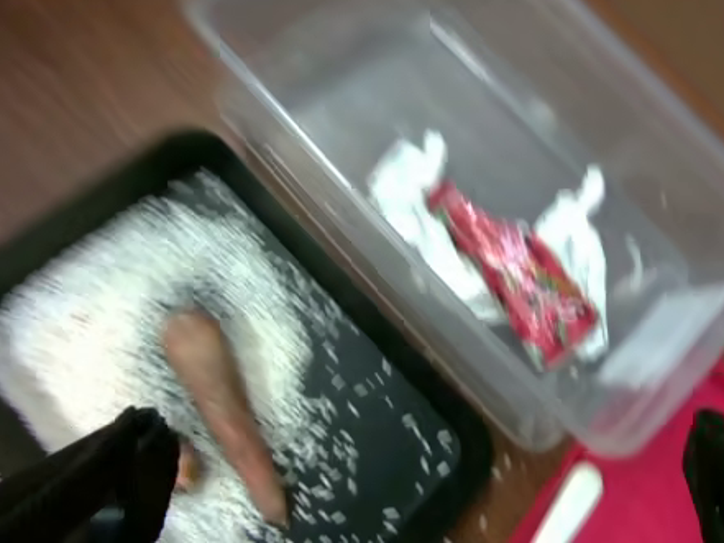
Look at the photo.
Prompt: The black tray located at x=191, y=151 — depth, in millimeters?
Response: 332 mm.

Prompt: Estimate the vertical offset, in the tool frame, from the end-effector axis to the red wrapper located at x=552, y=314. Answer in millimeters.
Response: Down 110 mm.

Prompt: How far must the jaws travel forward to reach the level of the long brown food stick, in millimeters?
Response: 159 mm.

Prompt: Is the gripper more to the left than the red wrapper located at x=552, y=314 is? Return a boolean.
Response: True

